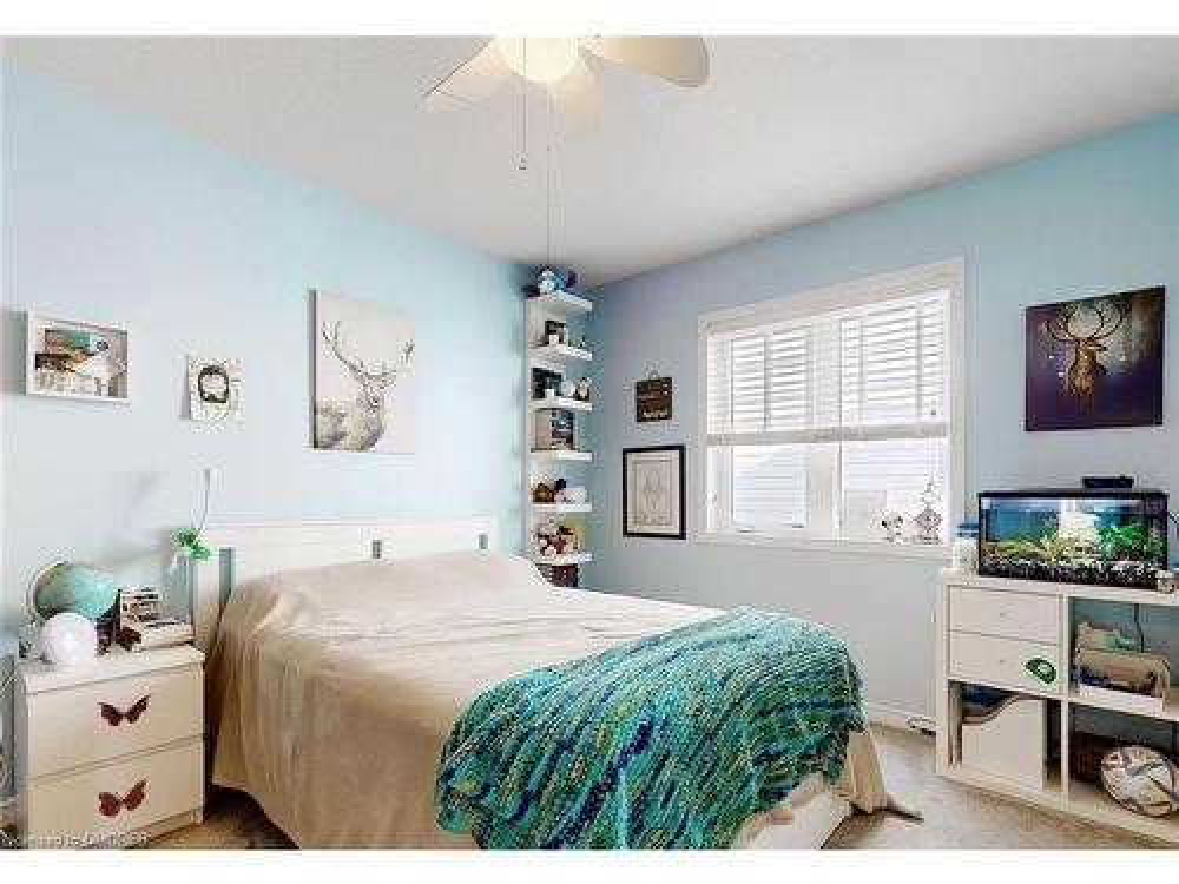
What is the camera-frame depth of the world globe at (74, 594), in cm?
196.3
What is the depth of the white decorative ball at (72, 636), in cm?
188.8
